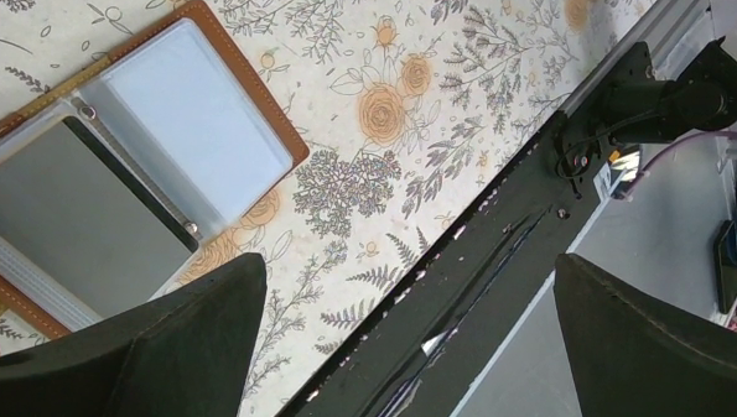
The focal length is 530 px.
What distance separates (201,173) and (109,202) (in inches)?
1.75

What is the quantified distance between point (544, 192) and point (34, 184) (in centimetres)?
39.3

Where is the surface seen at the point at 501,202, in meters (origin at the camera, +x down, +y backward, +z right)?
(-0.005, -0.449, 0.114)

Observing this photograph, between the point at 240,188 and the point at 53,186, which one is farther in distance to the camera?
the point at 240,188

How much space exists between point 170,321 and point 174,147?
0.190 m

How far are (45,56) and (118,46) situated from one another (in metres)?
0.030

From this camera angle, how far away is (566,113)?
494mm

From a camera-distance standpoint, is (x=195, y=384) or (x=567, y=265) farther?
(x=567, y=265)

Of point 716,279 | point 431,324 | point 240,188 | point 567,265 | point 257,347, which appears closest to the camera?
point 567,265

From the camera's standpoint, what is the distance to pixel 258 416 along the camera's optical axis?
0.331 meters

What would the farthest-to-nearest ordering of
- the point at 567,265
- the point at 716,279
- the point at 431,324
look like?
1. the point at 716,279
2. the point at 431,324
3. the point at 567,265

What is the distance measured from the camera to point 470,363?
0.443 m

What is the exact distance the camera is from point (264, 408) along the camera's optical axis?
0.333 meters

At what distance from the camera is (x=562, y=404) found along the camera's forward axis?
54.3 cm

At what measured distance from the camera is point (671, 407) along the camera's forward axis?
0.079 m

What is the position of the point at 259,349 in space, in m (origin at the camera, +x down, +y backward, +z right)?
(0.084, -0.327, -0.064)

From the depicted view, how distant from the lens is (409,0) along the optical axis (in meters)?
0.364

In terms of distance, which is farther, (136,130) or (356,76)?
(356,76)

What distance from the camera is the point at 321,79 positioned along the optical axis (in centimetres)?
33.0

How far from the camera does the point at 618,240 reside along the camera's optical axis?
58.1cm

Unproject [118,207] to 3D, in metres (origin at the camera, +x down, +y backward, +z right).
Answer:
(-0.001, -0.256, -0.114)

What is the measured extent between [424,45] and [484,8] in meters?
0.075

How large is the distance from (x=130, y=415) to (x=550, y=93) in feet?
1.522
